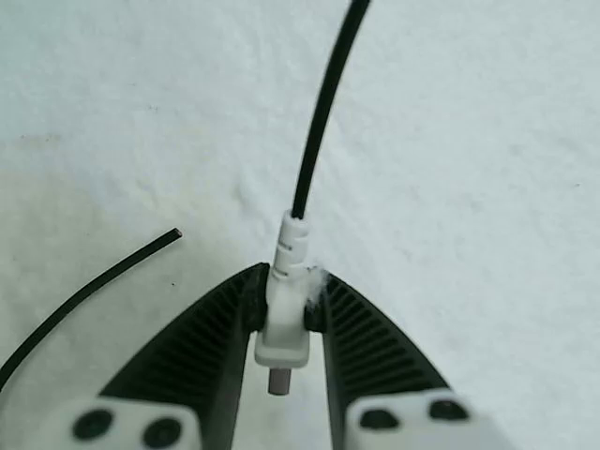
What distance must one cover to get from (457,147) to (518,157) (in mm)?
26

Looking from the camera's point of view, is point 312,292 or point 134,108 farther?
point 134,108

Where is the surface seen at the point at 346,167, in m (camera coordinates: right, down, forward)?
(0.017, -0.026, 0.187)

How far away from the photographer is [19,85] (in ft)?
0.670

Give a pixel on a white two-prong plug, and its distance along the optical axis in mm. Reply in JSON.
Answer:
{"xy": [283, 332], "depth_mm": 125}

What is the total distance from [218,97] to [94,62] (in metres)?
0.064

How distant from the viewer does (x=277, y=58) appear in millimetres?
194

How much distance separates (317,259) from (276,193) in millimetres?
35

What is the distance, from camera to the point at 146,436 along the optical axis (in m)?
0.070

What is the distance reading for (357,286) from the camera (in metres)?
0.182

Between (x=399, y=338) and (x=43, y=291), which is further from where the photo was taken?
(x=43, y=291)

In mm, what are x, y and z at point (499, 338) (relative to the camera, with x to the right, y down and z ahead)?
(79, 47, 175)

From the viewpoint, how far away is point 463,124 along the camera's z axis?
0.184 metres

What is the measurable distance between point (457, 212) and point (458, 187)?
0.035ft

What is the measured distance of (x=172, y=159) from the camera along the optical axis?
194 mm

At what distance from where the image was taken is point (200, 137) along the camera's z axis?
0.194 meters

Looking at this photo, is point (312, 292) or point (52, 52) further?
point (52, 52)

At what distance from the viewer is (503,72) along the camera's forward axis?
185 mm
